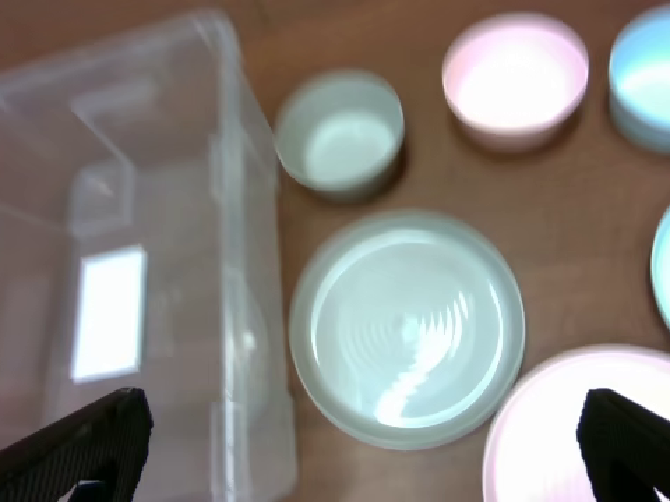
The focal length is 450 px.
Suppose the container near (97,230) gets bumped leftward in the photo. Does that move it toward the centre?
=> no
With sorted(objs, key=lambda o: -o.x), would the container near (97,230) appear before or after a detection at the image's centre column?
=> after
Which side of the photo is the bowl near (515,64) on, right or left?
=> right
Which thirds line would the bowl near (515,64) have to cross the centre of the frame to reach: right or left?
=> left
